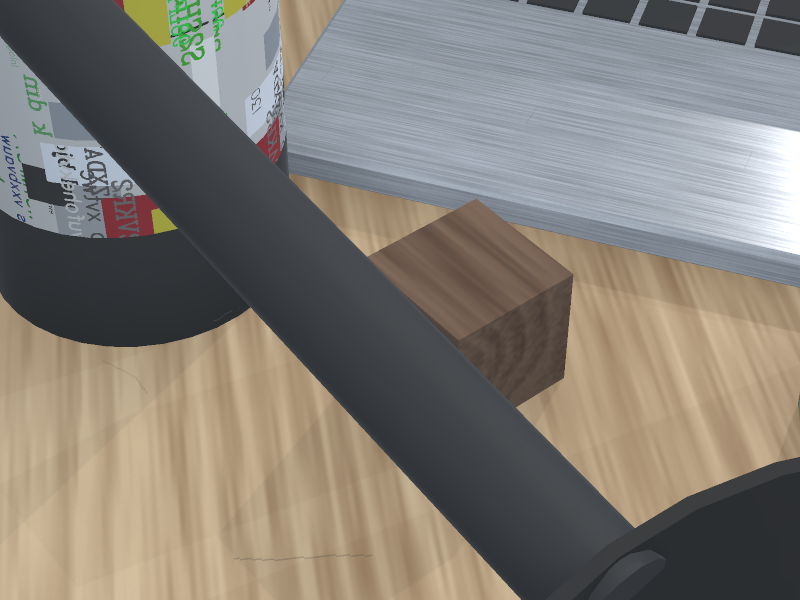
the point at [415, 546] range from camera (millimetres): 423
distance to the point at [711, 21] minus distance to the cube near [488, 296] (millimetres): 131
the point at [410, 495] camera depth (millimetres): 434
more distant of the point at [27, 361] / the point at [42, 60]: point at [27, 361]
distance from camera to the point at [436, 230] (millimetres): 450
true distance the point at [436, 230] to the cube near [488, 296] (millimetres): 28
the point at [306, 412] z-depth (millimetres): 455
